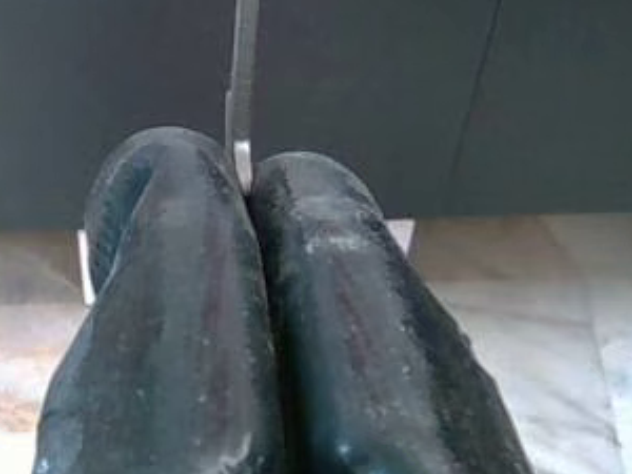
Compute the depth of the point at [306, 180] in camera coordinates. 3.4 inches
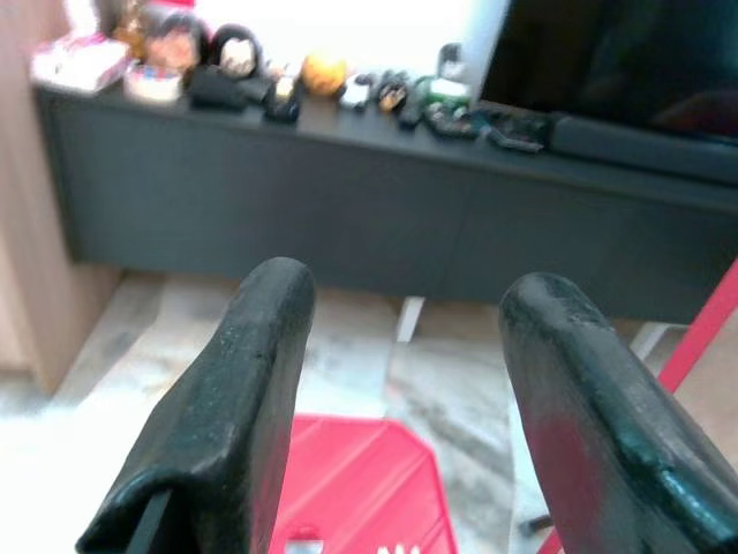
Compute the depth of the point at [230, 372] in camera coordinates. 2.4 inches
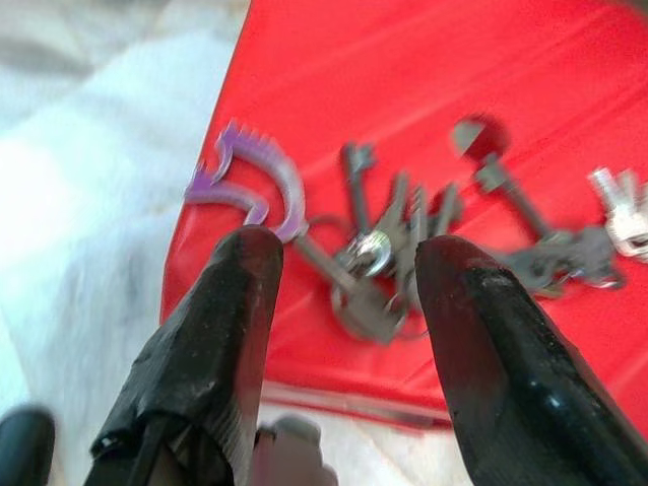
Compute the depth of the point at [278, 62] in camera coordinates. 7.2 inches
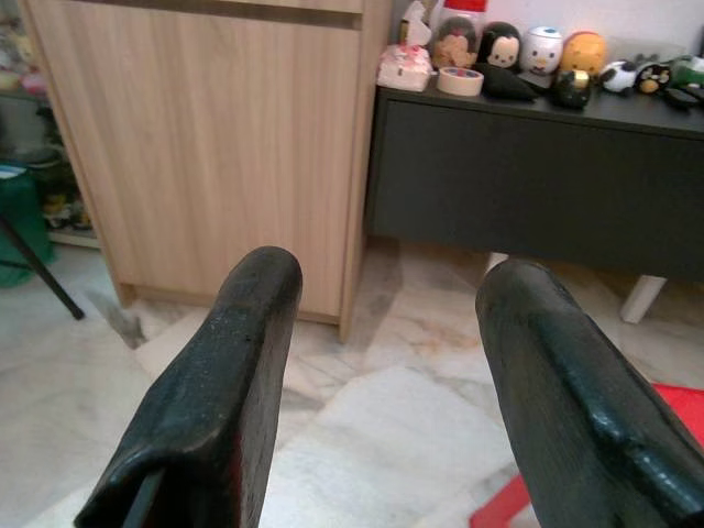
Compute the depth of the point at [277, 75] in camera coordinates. 27.9 inches
